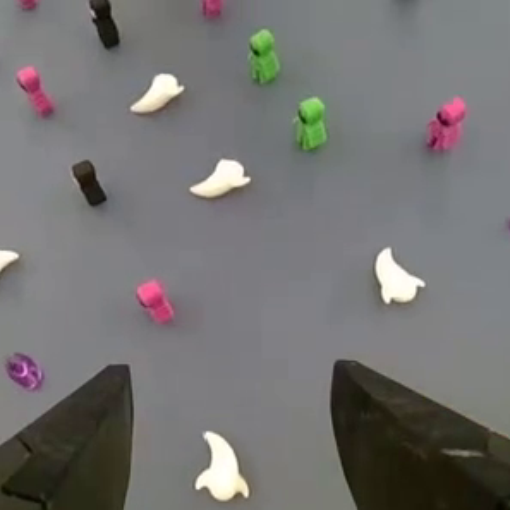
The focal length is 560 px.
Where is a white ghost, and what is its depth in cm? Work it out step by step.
Pixel: (222, 467)
Edge pixels: (219, 501), (229, 445)
Apparent size = √((229 - 219)² + (501 - 445)²) = 57 px
Physical size ≈ 2.6 cm
Distance from the camera = focal length × physical size / apparent size = 560 × 2.6 / 57 = 25.5 cm
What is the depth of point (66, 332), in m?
0.31
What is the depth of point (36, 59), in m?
0.37
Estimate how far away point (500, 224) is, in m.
0.29
